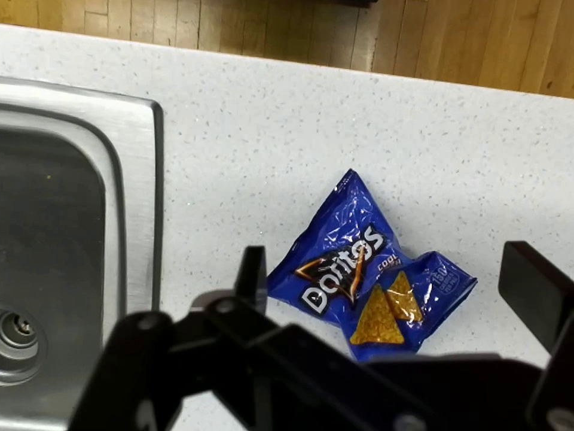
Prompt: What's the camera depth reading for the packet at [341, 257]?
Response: 33.9 cm

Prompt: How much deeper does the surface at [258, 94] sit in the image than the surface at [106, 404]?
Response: 26.8 cm

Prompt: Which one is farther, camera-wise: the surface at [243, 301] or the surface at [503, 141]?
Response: the surface at [503, 141]

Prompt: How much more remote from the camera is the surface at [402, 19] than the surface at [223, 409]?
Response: 70.3 cm

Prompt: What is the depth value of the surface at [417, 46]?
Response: 114.7 cm

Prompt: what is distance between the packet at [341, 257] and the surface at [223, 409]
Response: 20.6 cm

